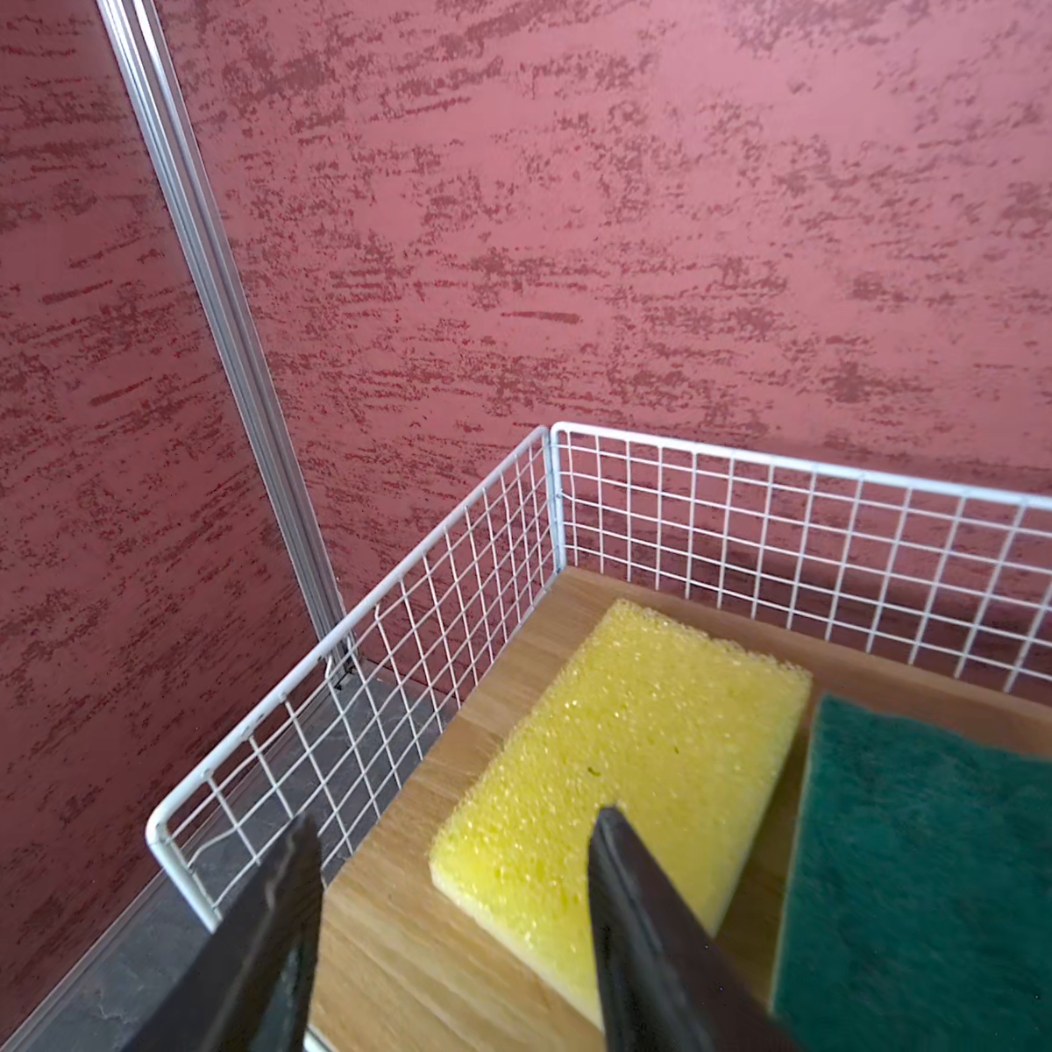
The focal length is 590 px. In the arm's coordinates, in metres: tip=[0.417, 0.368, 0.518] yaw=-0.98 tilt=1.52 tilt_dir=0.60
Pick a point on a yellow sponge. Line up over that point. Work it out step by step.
Yellow sponge: pixel (617, 773)
Going straight down, the gripper lands at: (493, 1048)
Error right in the picture ~ 0.041 m
Error up in the picture ~ 0.056 m
Picture right, in the arm's axes = (cos(yaw), sin(yaw)) = (cos(-0.98), sin(-0.98)) = (0.557, -0.830)
Picture up, in the arm's axes = (-sin(yaw), cos(yaw)) = (0.830, 0.557)
Move = error right * picture right + error up * picture up = 0.041 * (0.557, -0.830) + 0.056 * (0.830, 0.557) = (0.069, -0.003) m
Goal = tip + move = (0.417, 0.368) + (0.069, -0.003) = (0.486, 0.365) m
Length of the move = sqrt(0.069**2 + (-0.003)**2) = 0.069 m
Lined up already (within 0.02 m)? 0.069 >= 0.02, so no
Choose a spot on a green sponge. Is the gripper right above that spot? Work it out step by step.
Green sponge: pixel (963, 894)
Going straight down, the gripper lands at: (493, 1048)
Error right in the picture ~ 0.110 m
Error up in the picture ~ 0.019 m
Picture right, in the arm's axes = (cos(yaw), sin(yaw)) = (cos(-0.98), sin(-0.98)) = (0.557, -0.830)
Picture up, in the arm's axes = (-sin(yaw), cos(yaw)) = (0.830, 0.557)
Move = error right * picture right + error up * picture up = 0.110 * (0.557, -0.830) + 0.019 * (0.830, 0.557) = (0.077, -0.081) m
Goal = tip + move = (0.417, 0.368) + (0.077, -0.081) = (0.494, 0.287) m
Length of the move = sqrt(0.077**2 + (-0.081)**2) = 0.112 m
Lined up (within 0.02 m)? 0.112 >= 0.02, so no
